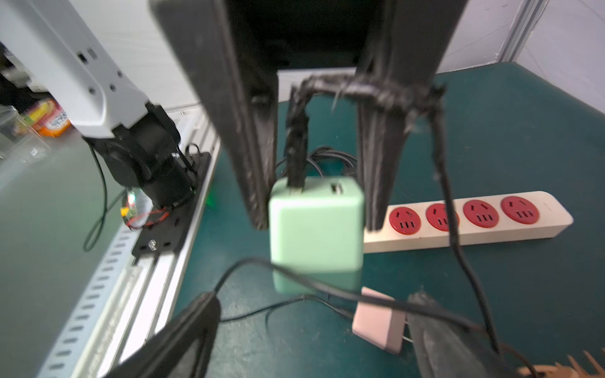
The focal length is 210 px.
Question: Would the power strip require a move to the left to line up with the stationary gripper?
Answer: Yes

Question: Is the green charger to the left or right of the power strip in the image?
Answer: left

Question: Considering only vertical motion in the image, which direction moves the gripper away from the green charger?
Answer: down

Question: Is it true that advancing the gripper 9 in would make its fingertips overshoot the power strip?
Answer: Yes

